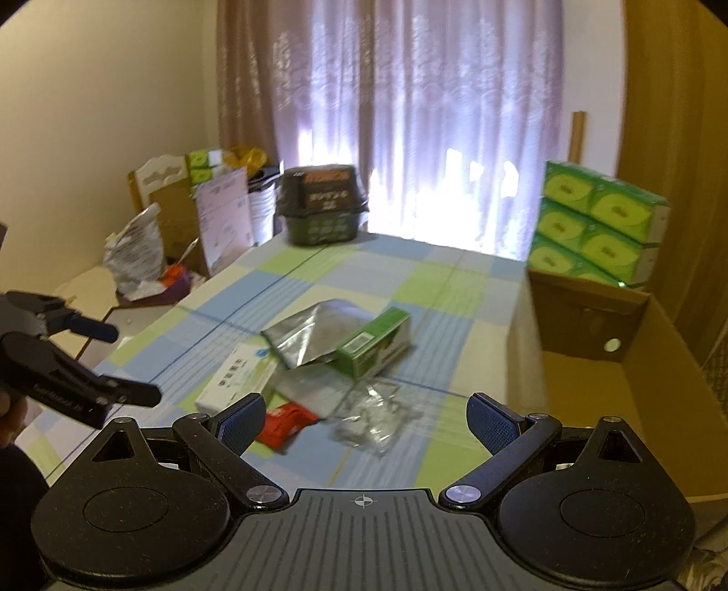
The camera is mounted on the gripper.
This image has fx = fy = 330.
Input: How far does the spot at pixel (289, 297) lie from the point of view of this shot in millimetres? Leave out the unit.
Output: 585
Input: From the camera's point of view, is the red packet at (285, 421) or the spot at pixel (186, 204) farther away?
Output: spot at pixel (186, 204)
Input: Judge whether the cardboard box at (637, 378) lies more than 200 millimetres away from the camera. (Y/N)
Output: Y
